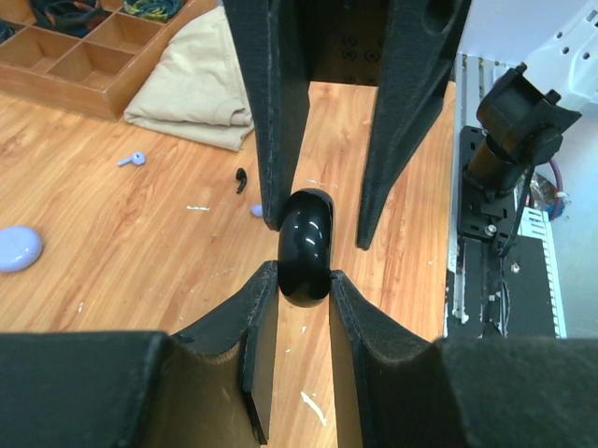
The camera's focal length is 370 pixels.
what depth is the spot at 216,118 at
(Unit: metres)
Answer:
0.474 metres.
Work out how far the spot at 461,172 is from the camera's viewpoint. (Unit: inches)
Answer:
19.3 inches.
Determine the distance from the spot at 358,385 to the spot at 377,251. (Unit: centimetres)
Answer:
36.6 centimetres.
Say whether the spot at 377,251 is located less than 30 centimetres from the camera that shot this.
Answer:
No.
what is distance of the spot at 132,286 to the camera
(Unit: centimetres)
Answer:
36.8 centimetres.
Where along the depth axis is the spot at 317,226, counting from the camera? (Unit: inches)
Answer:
5.3 inches.
